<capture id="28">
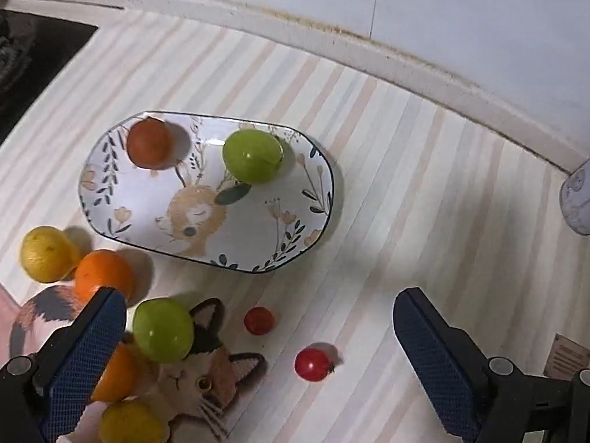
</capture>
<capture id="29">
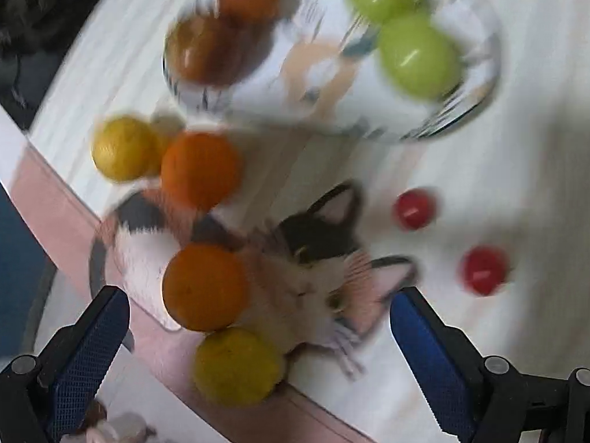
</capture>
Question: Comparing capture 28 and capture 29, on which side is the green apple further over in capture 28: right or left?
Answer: left

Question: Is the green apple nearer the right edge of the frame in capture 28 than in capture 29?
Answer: no

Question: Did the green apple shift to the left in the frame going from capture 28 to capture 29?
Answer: no

